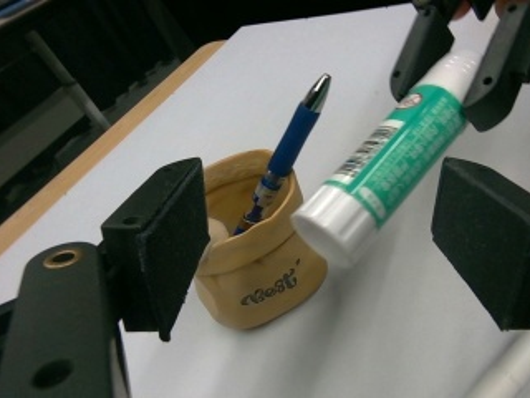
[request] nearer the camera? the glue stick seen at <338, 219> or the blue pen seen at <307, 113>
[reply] the glue stick
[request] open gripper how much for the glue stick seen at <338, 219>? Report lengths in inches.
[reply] 0.9 inches
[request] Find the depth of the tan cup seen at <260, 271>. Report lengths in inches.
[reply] 7.4 inches
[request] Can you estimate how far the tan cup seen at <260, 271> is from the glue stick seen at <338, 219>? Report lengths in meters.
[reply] 0.086 meters
